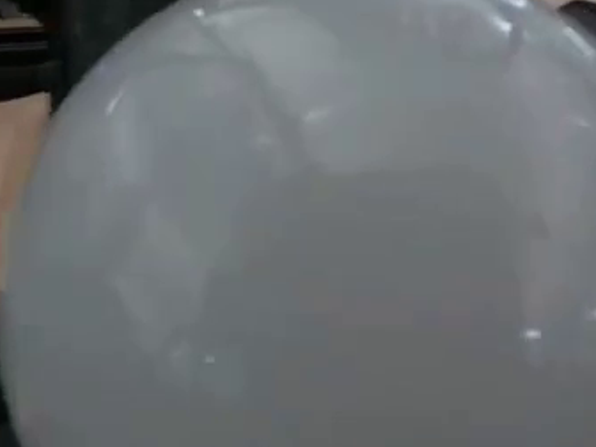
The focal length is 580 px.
### How much distance separates the camera from pixel column 467, row 89?
around 5.6 cm

### Say the depth of pixel column 589, row 435.
around 5.1 cm

### need distance pixel column 311, row 316 to pixel column 329, row 41
around 2.7 cm

